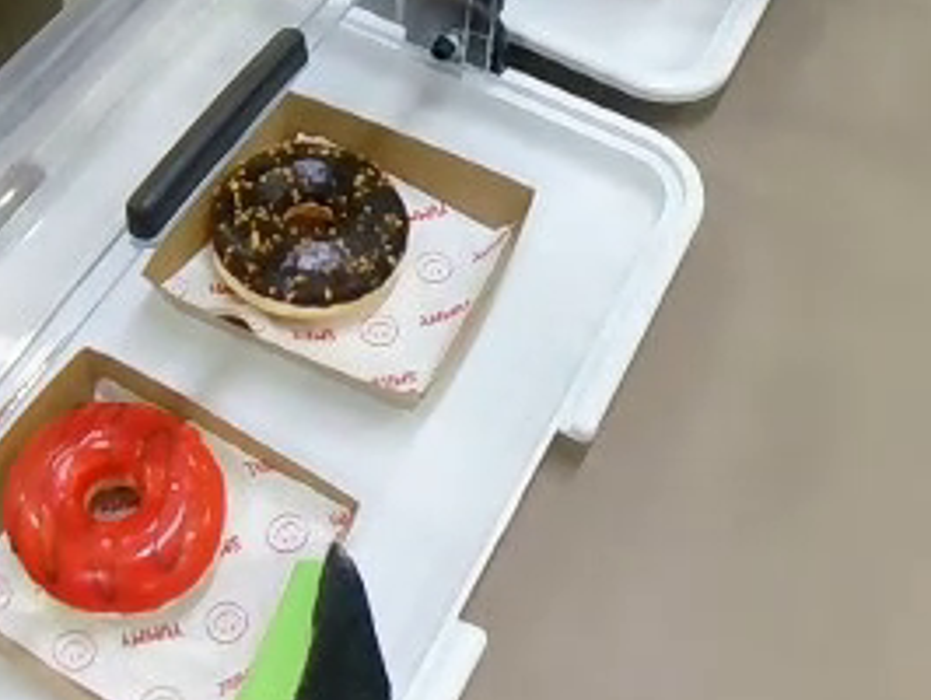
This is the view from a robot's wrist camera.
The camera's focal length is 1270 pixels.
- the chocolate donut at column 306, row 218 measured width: 3.6 in
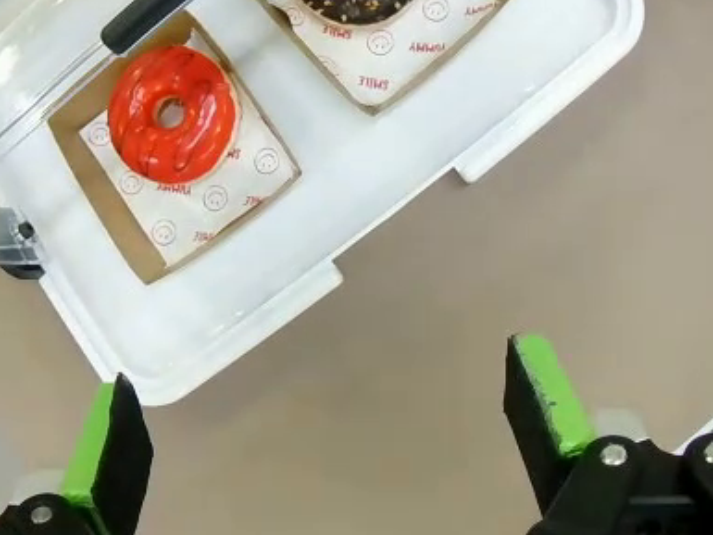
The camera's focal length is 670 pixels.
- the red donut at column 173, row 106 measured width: 3.4 in
